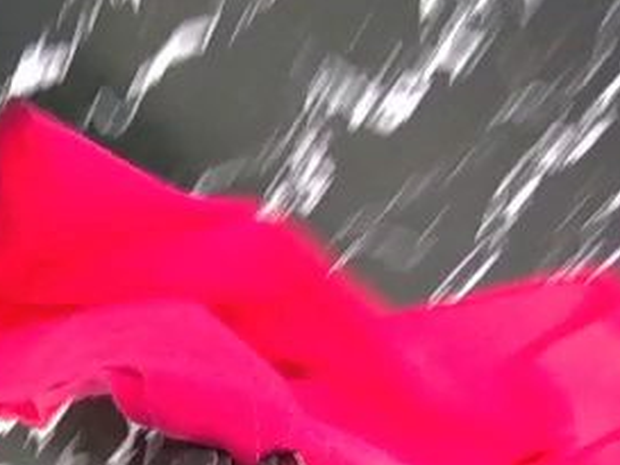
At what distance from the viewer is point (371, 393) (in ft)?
1.407

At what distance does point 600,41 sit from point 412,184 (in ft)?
0.557

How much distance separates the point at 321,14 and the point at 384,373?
0.197 metres

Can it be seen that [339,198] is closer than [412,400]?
No

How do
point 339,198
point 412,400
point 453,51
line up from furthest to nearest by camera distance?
1. point 453,51
2. point 339,198
3. point 412,400

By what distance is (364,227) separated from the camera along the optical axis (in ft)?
1.585

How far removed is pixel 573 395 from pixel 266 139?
0.705 feet

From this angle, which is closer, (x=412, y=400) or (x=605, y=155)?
(x=412, y=400)

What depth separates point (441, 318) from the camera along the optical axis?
0.489 m

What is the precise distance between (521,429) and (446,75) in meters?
0.203

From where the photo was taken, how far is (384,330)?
0.464 m

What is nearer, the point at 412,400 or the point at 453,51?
the point at 412,400

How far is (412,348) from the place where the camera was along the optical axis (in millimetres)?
466

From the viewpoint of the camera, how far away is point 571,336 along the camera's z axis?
19.83 inches

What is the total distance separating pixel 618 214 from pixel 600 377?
0.115m

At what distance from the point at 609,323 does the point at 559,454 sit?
0.306 feet

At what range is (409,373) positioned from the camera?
451mm

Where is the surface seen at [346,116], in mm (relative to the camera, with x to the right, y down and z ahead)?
(19, -61, 490)

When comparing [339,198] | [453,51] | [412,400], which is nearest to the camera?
[412,400]

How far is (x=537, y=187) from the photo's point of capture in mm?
536

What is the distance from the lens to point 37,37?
1.405 feet

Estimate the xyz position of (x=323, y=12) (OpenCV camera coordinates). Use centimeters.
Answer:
(0.7, -11.7, 49.6)

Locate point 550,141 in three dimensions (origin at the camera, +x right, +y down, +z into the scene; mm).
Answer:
(142, -52, 545)
